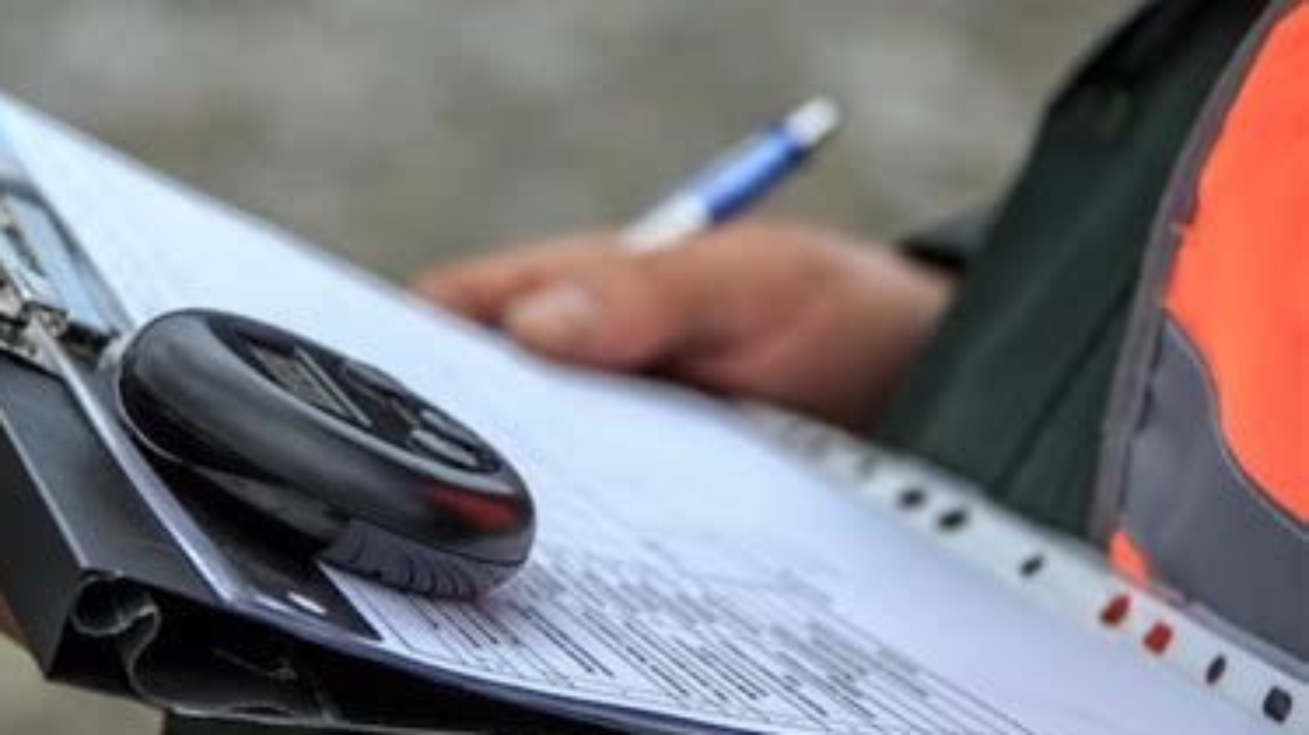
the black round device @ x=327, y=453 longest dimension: 7.2 centimetres
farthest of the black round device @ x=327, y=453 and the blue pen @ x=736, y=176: the blue pen
